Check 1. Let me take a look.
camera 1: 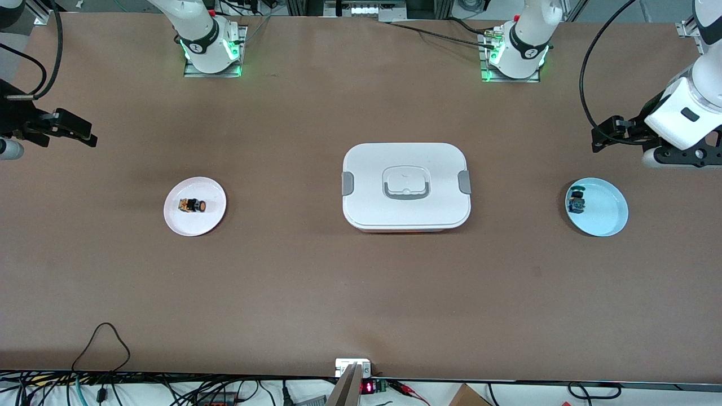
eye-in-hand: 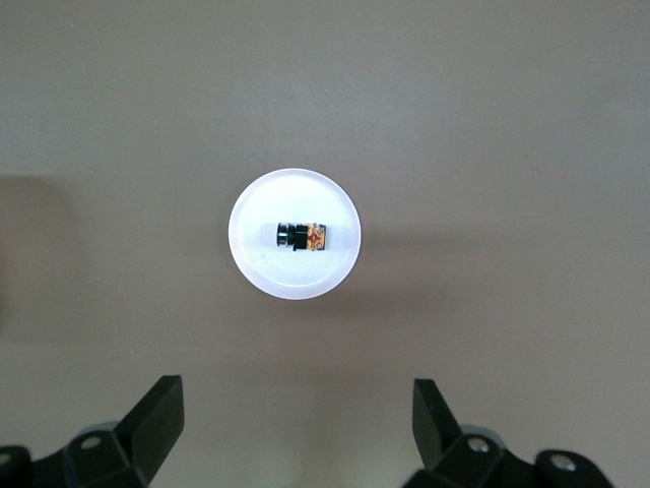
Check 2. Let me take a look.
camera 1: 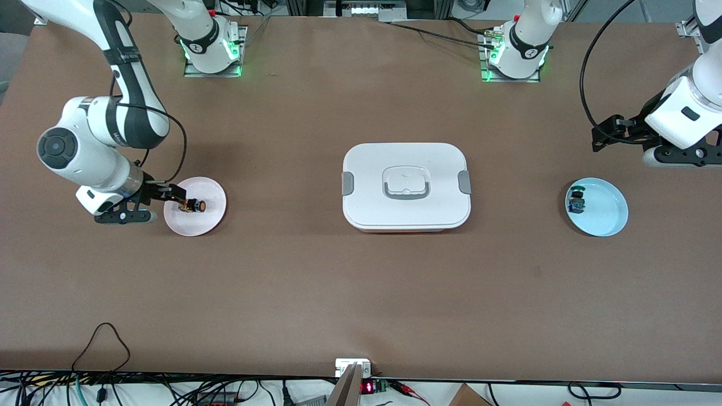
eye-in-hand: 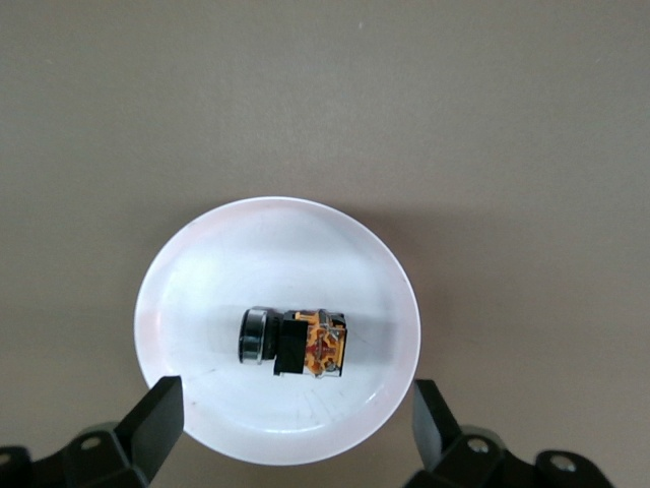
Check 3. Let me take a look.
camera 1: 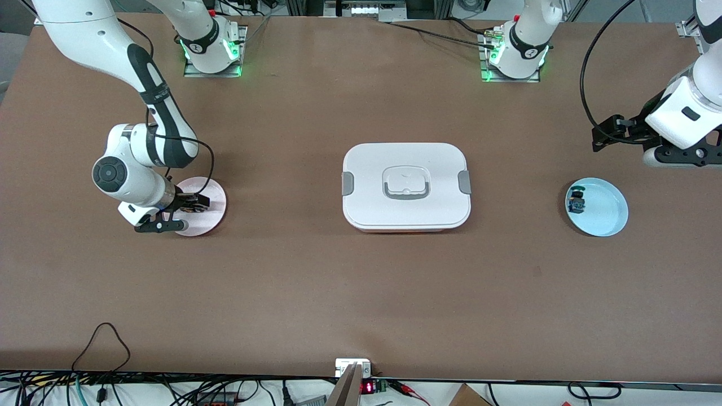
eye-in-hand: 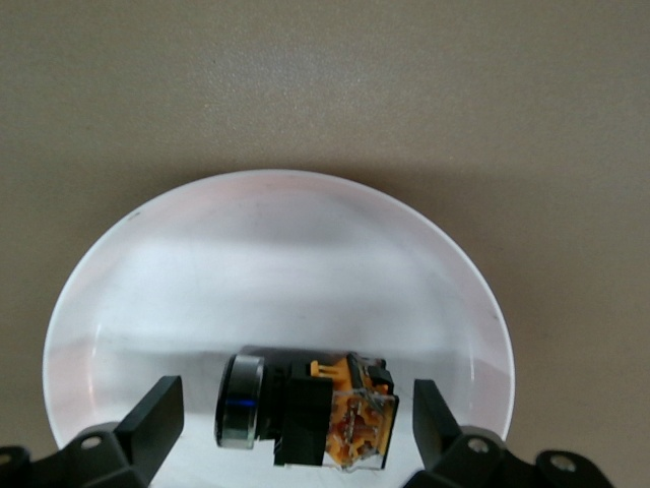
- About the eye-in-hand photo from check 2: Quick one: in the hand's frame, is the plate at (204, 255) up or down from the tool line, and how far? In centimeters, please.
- A correction of 4.2 centimeters up.
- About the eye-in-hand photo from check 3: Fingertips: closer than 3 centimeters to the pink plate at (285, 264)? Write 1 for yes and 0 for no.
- 0
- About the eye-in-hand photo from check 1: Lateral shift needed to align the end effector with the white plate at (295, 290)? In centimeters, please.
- 3.3 centimeters to the left, more or less.
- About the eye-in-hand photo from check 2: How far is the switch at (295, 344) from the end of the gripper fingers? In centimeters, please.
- The gap is 7.8 centimeters.
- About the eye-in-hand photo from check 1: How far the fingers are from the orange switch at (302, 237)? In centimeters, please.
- Around 38.0 centimeters, I'd say.
